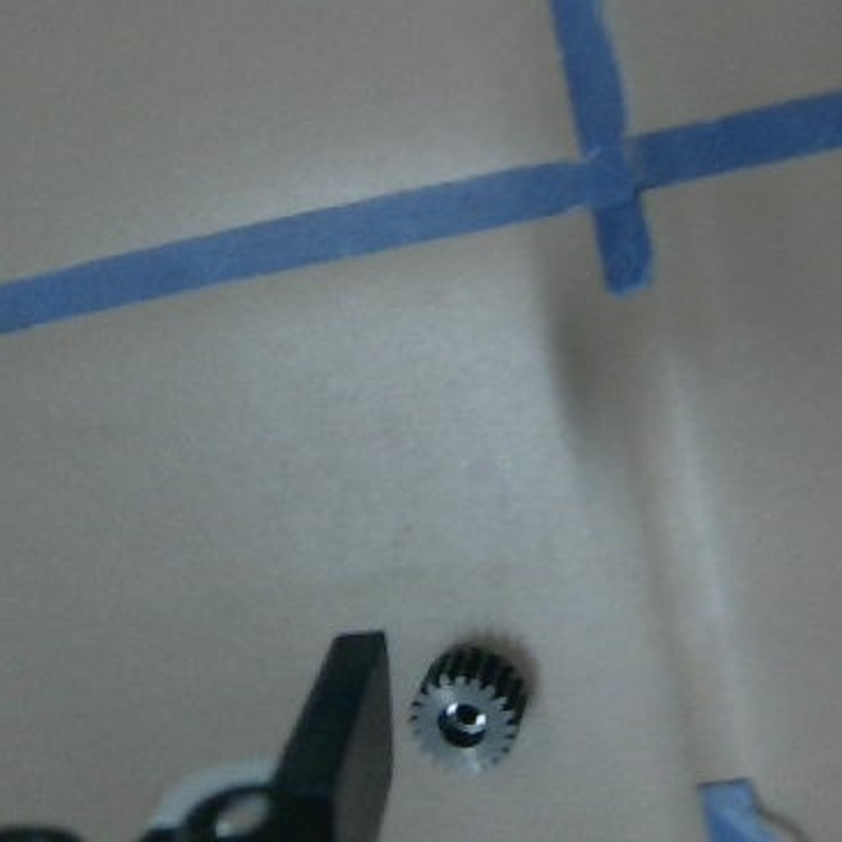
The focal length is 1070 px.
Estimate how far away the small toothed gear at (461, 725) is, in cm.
20.5
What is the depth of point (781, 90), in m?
0.188
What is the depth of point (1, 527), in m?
0.227
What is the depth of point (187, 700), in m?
0.229
